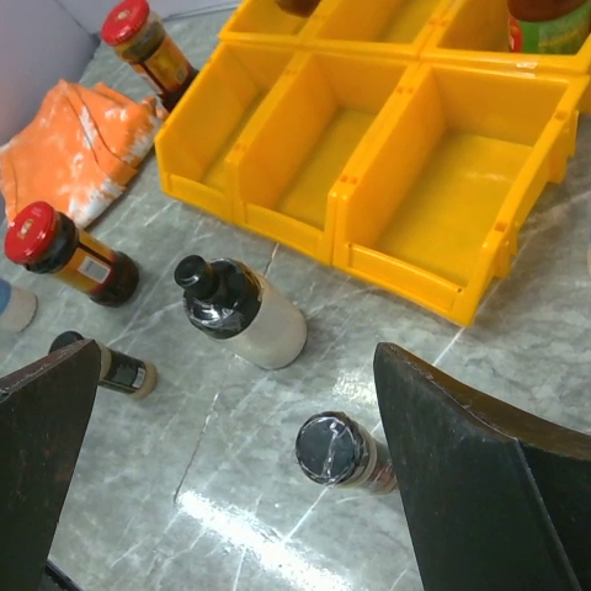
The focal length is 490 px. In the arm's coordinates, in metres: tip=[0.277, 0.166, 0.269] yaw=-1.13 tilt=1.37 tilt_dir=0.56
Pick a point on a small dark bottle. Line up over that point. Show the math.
Small dark bottle: at (337, 454)
Spot straight below the gripper: (419, 459)
Offset right in the picture ≈ -0.023 m
Offset up in the picture ≈ -0.009 m
Picture right, in the arm's axes = (cos(yaw), sin(yaw)) = (cos(-1.13), sin(-1.13)) = (0.427, -0.904)
Picture up, in the arm's axes = (-sin(yaw), cos(yaw)) = (0.904, 0.427)
Move = offset right × picture right + offset up × picture up = -0.023 × (0.427, -0.904) + (-0.009) × (0.904, 0.427) = (-0.018, 0.017) m
New position = tip + move = (0.277, 0.166) + (-0.018, 0.017) = (0.259, 0.183) m
Distance to move = √((-0.018)² + 0.017²) = 0.025 m
Already lined up (within 0.02 m)? 0.025 ≥ 0.02, so no
